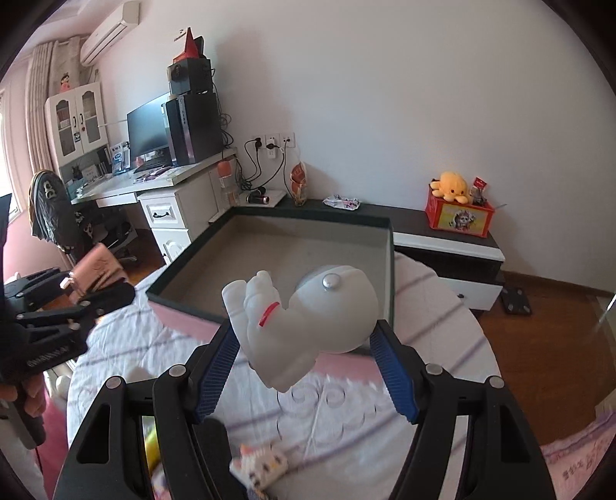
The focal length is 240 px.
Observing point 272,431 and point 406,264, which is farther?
point 406,264

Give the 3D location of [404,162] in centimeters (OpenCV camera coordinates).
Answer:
(51.9, -51.7, 106.5)

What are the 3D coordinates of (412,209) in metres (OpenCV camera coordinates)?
(0.598, -0.296, 1.183)

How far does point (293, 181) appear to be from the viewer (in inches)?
46.63

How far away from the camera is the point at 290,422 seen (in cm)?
18.0

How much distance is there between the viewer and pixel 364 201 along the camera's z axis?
49.79 inches

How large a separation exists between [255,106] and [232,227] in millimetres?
1044

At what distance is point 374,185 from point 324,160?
0.296 metres

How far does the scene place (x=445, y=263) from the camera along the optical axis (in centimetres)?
95.2

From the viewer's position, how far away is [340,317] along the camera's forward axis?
9.1 centimetres

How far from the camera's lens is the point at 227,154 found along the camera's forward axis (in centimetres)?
120.2

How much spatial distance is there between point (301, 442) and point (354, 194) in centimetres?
125.4

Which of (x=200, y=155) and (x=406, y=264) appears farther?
(x=200, y=155)

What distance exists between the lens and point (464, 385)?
0.199 feet

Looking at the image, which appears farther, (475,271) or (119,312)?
(475,271)

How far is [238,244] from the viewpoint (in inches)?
16.08

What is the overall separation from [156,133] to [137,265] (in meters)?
1.083
